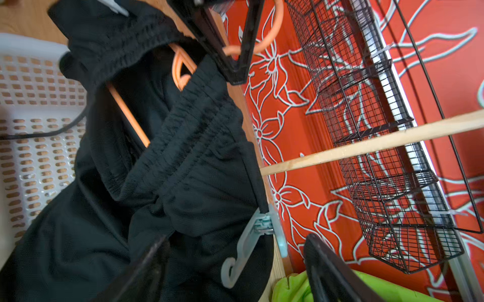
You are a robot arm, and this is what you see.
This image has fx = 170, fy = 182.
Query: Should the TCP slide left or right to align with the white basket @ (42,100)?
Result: left
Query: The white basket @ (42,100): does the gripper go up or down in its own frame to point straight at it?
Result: up
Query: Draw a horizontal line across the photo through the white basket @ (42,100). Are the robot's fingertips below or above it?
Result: below
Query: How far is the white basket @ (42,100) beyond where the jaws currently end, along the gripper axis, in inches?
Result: 7.3 in
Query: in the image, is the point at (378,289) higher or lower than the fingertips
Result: lower
